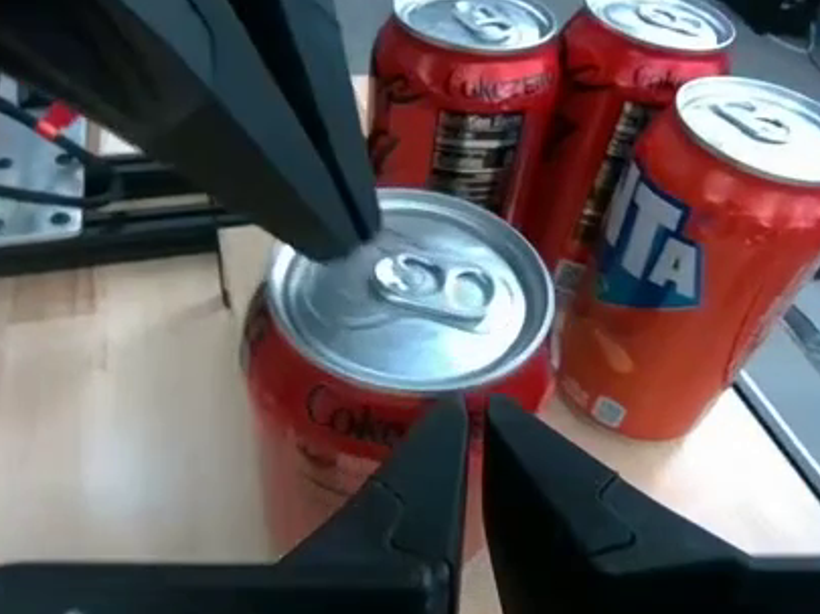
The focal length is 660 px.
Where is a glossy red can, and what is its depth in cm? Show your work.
Position in the image: (405, 323)
Endpoints: (243, 369), (551, 373)
Size in pixels = √((551 - 243)² + (373 - 369)²) = 308 px
Real size ≈ 5.7 cm
Depth = focal length · real size / size in pixels = 660 · 5.7 / 308 = 12.2 cm
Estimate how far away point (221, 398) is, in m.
0.298
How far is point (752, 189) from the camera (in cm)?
17.2
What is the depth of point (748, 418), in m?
0.266
